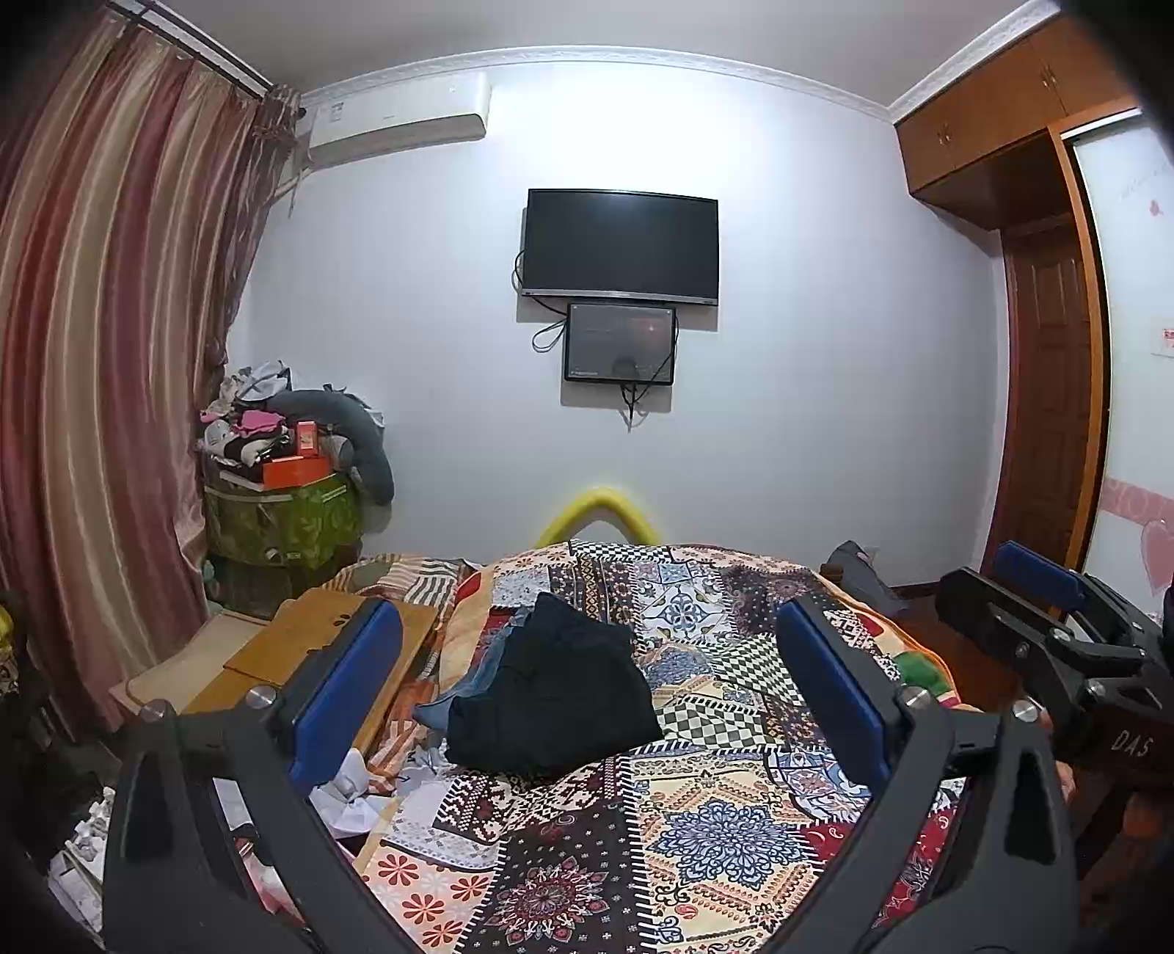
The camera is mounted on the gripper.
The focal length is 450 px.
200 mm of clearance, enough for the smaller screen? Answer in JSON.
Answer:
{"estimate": false}
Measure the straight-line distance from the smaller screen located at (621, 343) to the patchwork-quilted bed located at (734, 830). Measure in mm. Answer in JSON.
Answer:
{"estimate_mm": 1512}
